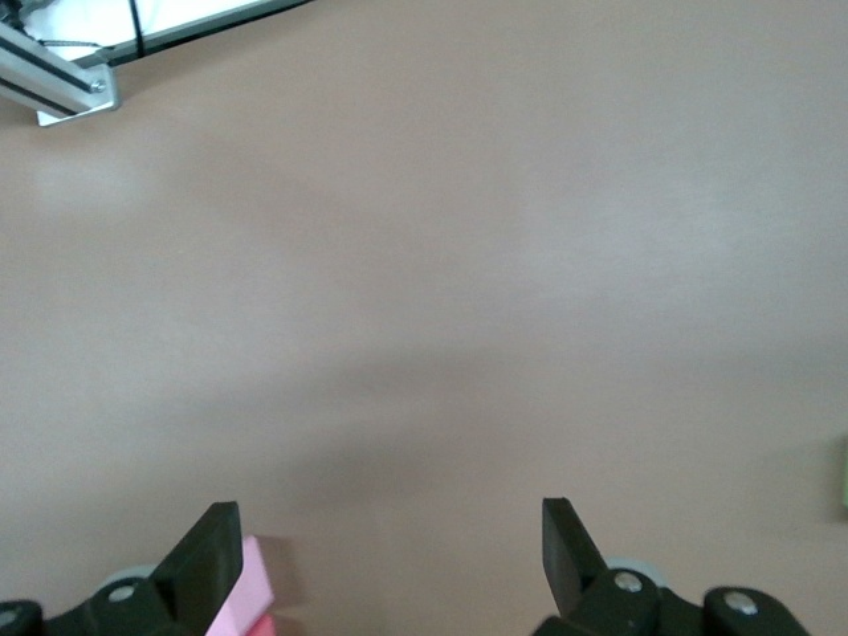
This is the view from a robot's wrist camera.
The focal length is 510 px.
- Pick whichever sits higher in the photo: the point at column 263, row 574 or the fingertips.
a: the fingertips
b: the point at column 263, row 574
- a: the fingertips
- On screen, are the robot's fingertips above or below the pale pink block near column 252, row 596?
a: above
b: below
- a: above
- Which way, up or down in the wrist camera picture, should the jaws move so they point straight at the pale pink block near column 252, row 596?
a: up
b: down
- b: down
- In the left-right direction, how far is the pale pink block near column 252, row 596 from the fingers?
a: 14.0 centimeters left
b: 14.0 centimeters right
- a: 14.0 centimeters left
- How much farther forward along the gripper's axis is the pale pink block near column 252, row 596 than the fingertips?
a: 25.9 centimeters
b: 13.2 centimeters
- a: 25.9 centimeters
